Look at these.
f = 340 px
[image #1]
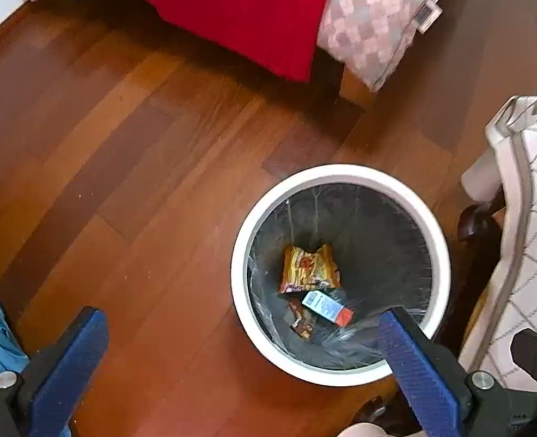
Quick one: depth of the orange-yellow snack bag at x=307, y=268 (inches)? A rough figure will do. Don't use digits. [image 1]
twenty-two inches
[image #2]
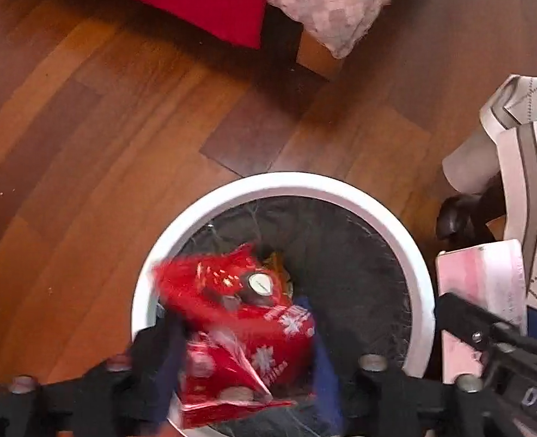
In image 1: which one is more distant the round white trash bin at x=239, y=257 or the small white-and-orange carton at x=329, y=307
the small white-and-orange carton
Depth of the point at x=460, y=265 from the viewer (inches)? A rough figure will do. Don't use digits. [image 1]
twenty-five inches
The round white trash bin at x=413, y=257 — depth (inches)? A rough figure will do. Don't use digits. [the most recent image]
ten inches
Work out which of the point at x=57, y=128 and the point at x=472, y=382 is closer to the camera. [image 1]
the point at x=472, y=382
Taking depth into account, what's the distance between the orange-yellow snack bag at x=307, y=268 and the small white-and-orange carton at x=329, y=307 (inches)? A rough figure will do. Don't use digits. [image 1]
three inches
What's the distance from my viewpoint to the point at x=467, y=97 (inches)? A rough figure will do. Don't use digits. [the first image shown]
thirty-one inches
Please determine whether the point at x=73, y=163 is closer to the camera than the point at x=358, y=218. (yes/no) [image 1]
no
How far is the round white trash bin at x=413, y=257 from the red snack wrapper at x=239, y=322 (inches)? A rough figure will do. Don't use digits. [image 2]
eight inches
